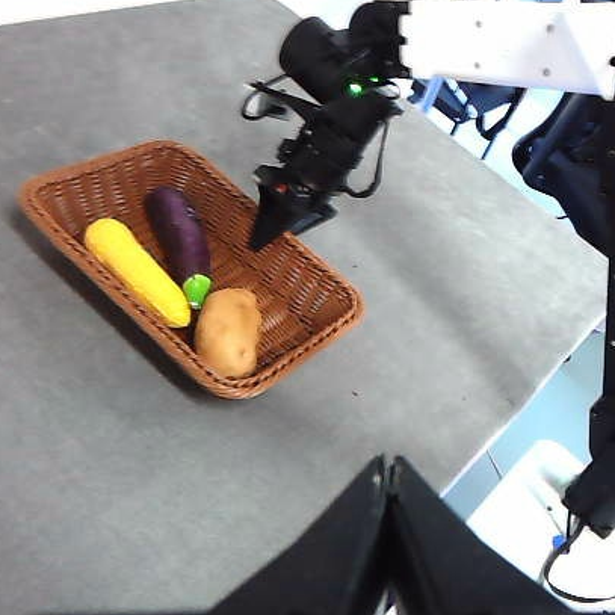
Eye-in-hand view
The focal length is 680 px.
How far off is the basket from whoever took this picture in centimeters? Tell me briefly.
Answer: Depth: 69 cm.
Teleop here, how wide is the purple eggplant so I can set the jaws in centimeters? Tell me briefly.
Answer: About 4 cm, judging by the image.
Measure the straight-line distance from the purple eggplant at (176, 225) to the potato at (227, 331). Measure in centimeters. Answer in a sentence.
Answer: That's roughly 15 cm.
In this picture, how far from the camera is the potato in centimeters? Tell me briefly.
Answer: Close to 61 cm.
